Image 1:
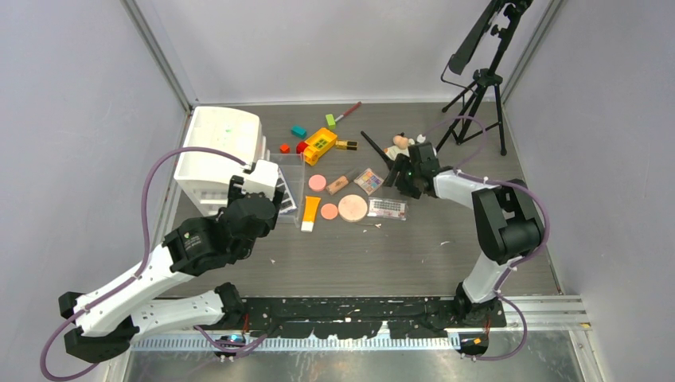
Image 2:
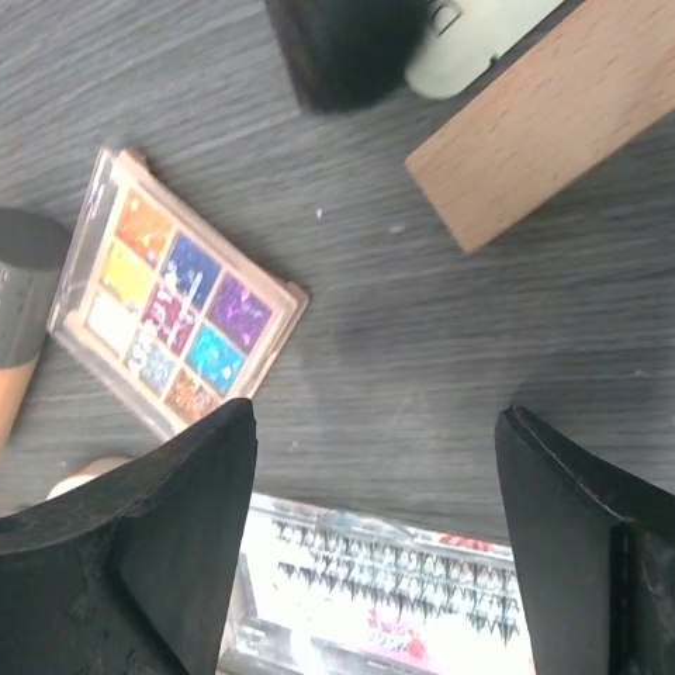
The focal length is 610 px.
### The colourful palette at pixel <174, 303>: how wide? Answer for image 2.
Maybe 3in.

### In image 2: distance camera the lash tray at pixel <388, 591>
Roughly 7in from the viewpoint.

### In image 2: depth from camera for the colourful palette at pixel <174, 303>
I'd say 7in.

